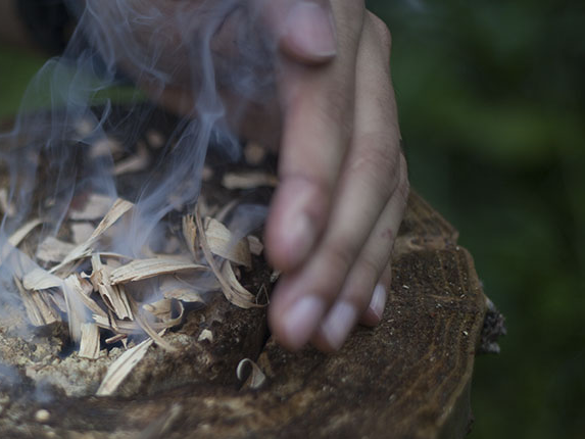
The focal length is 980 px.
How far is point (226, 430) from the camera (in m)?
0.231
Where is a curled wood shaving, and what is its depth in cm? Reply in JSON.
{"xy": [222, 275], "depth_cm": 27.8}
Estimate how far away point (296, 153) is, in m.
0.247
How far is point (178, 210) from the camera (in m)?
0.304
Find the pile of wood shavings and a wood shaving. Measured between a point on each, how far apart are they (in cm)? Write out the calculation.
Pile of wood shavings: at (125, 277), depth ≈ 27.6 cm
Wood shaving: at (152, 269), depth ≈ 27.8 cm
Offset across the image ≈ 0.8 cm
Depth offset = 27.8 - 27.6 = 0.2 cm
Distance = √(offset across the image² + depth offset²) = √(0.8² + 0.2²) = 0.8 cm
